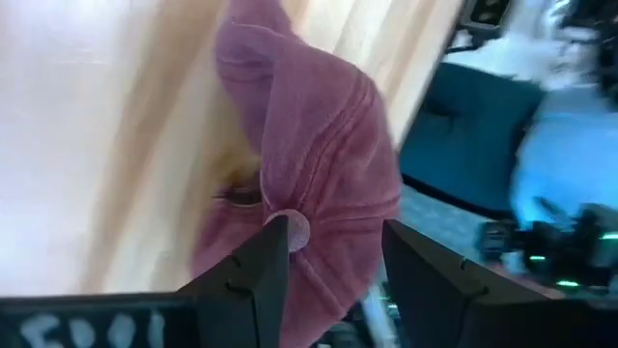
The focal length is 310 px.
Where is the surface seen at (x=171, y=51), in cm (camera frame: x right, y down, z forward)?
(-7.1, -6.4, 15.8)

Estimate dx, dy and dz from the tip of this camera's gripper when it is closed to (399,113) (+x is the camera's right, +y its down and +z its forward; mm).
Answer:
(96, -96, 267)

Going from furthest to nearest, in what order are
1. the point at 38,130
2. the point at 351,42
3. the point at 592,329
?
the point at 351,42 → the point at 38,130 → the point at 592,329

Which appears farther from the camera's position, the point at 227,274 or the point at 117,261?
the point at 117,261

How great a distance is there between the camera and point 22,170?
0.134m

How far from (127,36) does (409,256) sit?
15.1cm

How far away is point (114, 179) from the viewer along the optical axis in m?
0.163

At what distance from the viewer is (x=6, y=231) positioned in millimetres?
138

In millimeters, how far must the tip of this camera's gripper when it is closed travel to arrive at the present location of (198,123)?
120

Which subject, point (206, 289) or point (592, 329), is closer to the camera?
point (592, 329)

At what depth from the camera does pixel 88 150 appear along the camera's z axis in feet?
0.488

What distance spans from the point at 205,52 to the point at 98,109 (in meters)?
0.061

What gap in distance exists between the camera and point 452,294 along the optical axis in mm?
65

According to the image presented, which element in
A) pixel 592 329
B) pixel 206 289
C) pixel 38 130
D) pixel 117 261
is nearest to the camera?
pixel 592 329

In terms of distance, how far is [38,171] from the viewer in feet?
0.451

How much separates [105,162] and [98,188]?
15 mm

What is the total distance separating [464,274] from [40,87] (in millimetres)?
166

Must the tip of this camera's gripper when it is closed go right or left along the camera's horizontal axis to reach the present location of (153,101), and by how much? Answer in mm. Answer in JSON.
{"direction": "left", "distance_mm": 92}

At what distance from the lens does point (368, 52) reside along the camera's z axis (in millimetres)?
278

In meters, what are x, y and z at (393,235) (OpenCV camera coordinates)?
(0.025, 0.018, 0.096)

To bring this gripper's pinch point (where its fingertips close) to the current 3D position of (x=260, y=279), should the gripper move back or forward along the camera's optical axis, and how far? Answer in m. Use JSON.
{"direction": "back", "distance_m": 0.045}

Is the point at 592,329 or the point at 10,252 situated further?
the point at 10,252

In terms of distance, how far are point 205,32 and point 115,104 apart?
59 mm

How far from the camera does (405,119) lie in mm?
395

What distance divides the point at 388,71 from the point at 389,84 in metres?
0.017

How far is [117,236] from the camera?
6.99 inches

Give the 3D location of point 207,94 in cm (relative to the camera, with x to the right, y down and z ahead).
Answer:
(-6.1, -4.8, 18.2)
